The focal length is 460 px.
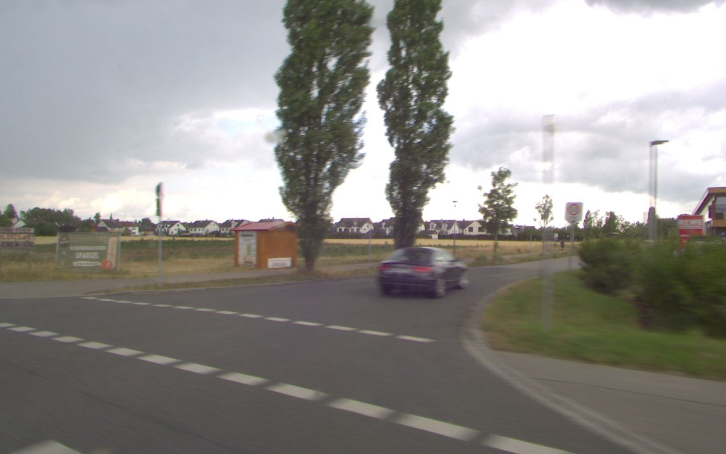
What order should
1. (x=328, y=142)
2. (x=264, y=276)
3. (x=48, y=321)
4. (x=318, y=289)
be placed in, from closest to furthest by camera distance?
(x=48, y=321) → (x=318, y=289) → (x=328, y=142) → (x=264, y=276)

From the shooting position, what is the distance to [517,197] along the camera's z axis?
3533 centimetres

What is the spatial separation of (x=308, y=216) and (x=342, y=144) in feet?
10.1

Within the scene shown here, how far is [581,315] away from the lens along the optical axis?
31.7 ft

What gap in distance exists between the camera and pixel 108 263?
21.5 metres

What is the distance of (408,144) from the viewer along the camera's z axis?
2306cm

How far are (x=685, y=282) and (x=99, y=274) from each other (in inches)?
754

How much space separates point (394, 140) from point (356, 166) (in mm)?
5864

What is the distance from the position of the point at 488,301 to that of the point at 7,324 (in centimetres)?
1020

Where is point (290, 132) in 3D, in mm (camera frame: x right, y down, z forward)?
(-2862, -3621, 18467)

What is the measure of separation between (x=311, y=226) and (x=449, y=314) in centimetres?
919

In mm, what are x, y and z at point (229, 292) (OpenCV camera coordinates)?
(-4056, 1905, 14135)

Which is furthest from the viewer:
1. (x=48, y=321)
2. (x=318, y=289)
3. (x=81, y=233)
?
(x=81, y=233)

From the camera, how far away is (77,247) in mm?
22063

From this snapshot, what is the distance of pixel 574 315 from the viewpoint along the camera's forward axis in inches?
382

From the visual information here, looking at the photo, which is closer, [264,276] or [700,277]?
[700,277]

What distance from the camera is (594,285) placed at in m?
16.5

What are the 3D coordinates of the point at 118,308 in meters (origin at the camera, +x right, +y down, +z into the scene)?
(-5.29, 1.70, 10.16)

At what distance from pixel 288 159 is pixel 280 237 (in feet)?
24.9

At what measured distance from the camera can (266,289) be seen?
14921 mm

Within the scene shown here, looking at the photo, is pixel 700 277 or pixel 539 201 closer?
pixel 700 277

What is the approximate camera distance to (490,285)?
16734 millimetres

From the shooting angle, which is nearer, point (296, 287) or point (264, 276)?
point (296, 287)
